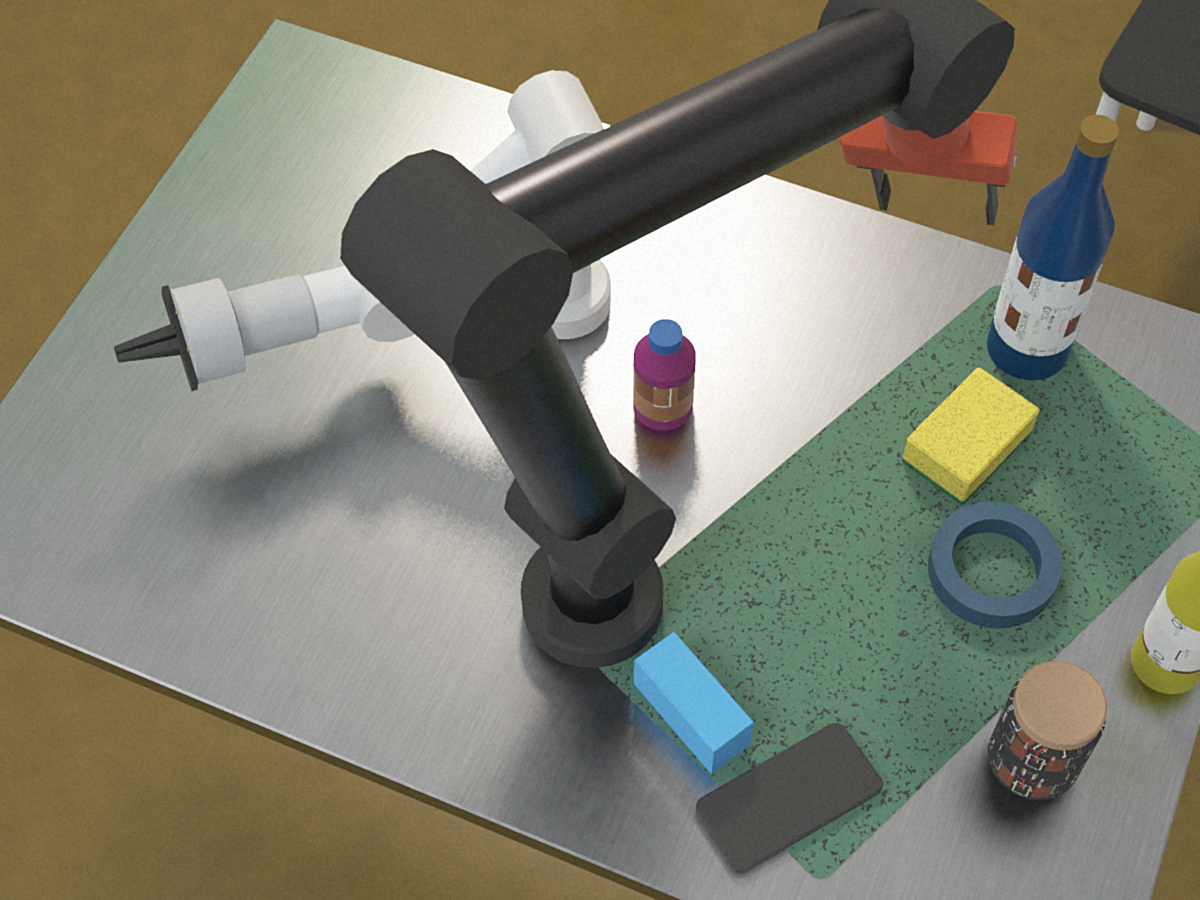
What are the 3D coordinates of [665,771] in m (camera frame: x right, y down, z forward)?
(0.053, 0.262, 1.492)

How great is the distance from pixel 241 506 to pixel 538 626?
0.991 ft

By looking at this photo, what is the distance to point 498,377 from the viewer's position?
1.12 m

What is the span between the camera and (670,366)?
1591 millimetres

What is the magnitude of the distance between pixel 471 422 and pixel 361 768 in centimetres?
34.2

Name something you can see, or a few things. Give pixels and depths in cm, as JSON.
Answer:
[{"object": "jar", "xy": [1047, 730], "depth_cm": 138.4}, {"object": "sponge", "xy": [970, 435], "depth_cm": 161.1}]

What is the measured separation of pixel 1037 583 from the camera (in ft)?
5.09

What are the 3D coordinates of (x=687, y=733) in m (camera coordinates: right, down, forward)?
(0.071, 0.229, 1.481)

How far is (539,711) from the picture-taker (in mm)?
1521

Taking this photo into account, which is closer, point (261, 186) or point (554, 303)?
point (554, 303)

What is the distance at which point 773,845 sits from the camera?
144.9 cm

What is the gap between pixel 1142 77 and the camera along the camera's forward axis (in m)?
2.47

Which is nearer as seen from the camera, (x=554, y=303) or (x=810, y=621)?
(x=554, y=303)

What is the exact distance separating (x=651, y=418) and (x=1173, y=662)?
1.618 ft

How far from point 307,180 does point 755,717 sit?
714 millimetres

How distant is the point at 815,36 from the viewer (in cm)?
119.1

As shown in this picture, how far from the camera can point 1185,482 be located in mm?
1629

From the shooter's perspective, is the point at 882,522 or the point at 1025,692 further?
the point at 882,522
